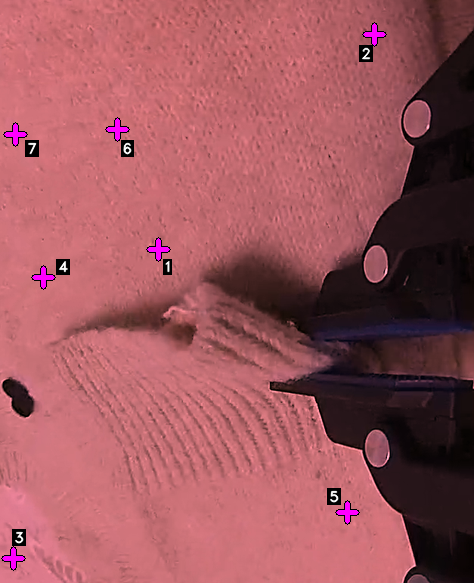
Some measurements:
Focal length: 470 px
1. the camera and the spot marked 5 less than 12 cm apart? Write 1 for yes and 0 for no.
0
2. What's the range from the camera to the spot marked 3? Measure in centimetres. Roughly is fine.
33 cm
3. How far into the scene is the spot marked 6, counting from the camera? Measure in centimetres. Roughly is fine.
12 cm
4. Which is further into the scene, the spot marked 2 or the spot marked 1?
the spot marked 1
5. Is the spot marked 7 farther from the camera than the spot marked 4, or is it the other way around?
the spot marked 4
